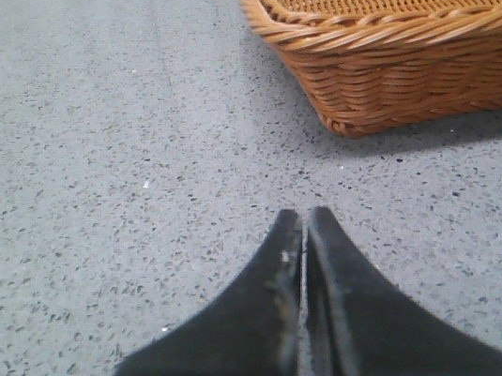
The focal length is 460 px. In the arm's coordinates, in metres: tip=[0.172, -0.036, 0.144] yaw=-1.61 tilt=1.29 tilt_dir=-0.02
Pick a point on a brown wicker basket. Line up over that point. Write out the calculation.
Brown wicker basket: pixel (412, 49)
Going straight down, the gripper lands at: (302, 348)
Gap right in the picture ≈ 0.042 m
Gap up in the picture ≈ 0.084 m
Picture right, in the arm's axes = (cos(yaw), sin(yaw)) = (cos(-1.61), sin(-1.61)) = (-0.039, -0.999)
Picture up, in the arm's axes = (-sin(yaw), cos(yaw)) = (0.999, -0.039)
Move = gap right × picture right + gap up × picture up = 0.042 × (-0.039, -0.999) + 0.084 × (0.999, -0.039) = (0.082, -0.045) m
Goal = tip + move = (0.172, -0.036) + (0.082, -0.045) = (0.254, -0.081) m
Length of the move = √(0.082² + (-0.045)²) = 0.094 m
Lined up already (within 0.02 m)? 0.094 ≥ 0.02, so no
